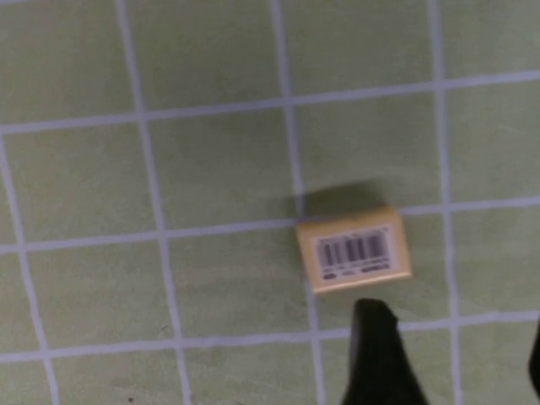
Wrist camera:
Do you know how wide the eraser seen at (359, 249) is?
Around 0.9 in.
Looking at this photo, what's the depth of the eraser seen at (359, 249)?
Around 6.6 in.
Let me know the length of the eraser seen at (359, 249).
Around 1.3 in.
